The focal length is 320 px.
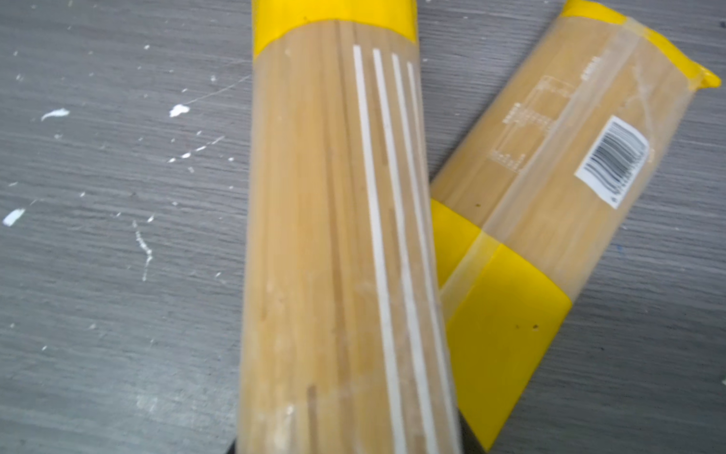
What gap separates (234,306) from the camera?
0.169 meters

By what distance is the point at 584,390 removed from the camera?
0.540 feet

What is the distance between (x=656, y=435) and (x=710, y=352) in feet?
0.157

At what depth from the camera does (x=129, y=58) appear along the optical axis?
193mm

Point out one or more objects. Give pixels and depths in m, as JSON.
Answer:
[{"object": "tan pack", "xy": [562, 156], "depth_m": 0.155}]

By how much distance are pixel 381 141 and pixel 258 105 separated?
4.2 cm

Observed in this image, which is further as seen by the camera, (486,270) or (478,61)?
(478,61)

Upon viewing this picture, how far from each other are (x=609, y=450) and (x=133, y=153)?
28.5cm

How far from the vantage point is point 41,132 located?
0.184 meters

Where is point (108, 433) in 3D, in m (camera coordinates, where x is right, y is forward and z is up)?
(-0.124, 0.159, -0.093)

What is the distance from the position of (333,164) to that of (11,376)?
208 mm

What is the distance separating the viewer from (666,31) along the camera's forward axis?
0.200 m

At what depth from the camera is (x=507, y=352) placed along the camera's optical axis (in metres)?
0.142

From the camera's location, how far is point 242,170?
0.596 feet

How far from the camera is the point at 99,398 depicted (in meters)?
0.161

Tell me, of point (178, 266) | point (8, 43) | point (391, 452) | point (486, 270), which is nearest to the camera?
point (391, 452)

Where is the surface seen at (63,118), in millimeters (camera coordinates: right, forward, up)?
(-181, 186, 62)

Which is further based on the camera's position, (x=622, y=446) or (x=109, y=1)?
(x=109, y=1)
